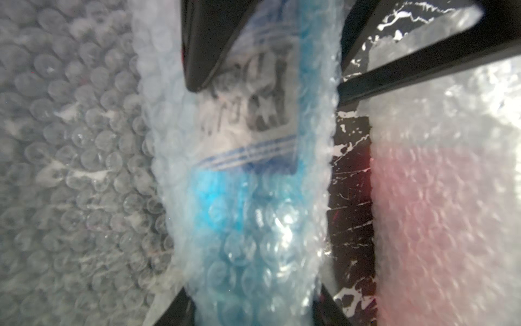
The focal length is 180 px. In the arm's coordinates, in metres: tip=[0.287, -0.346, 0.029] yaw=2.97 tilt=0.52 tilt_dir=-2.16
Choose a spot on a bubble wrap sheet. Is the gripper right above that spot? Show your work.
Bubble wrap sheet: pixel (445, 134)
Going straight down, the gripper lands at: (248, 247)
Offset right in the image ≈ 0.079 m
Offset up in the image ≈ 0.060 m
Image right, in the arm's axes = (cos(yaw), sin(yaw)) = (cos(2.97), sin(2.97)) = (-0.985, 0.171)
Image up, in the arm's axes = (-sin(yaw), cos(yaw)) = (-0.171, -0.985)
Move = offset right × image right + offset up × image up = 0.079 × (-0.985, 0.171) + 0.060 × (-0.171, -0.985) = (-0.088, -0.046) m
Target = tip + move = (0.287, -0.346) + (-0.088, -0.046) = (0.199, -0.392) m
Distance to move = √((-0.088)² + (-0.046)²) = 0.099 m
Lined up (within 0.02 m)? 0.099 ≥ 0.02, so no
